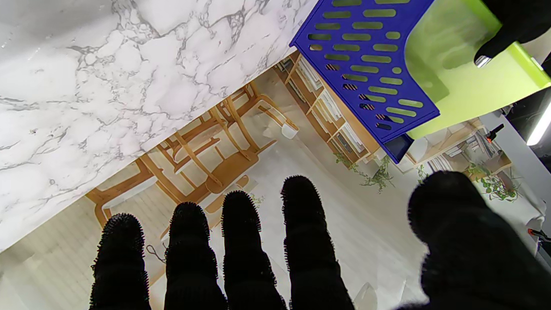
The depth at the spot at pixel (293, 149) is 81.6 centimetres.
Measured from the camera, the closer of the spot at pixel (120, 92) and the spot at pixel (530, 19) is the spot at pixel (120, 92).
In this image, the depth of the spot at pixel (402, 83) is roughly 44.4 centimetres.
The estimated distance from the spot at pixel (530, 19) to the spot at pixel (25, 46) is 51.4 centimetres.
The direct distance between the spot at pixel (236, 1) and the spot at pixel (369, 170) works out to 76.6 centimetres.
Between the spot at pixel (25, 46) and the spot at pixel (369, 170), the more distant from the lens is the spot at pixel (369, 170).
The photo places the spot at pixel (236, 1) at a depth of 27.2 centimetres.
